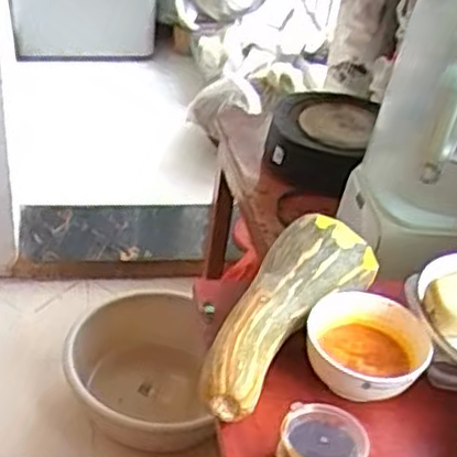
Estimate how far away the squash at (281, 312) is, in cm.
83.0
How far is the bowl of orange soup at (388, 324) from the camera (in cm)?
83.8
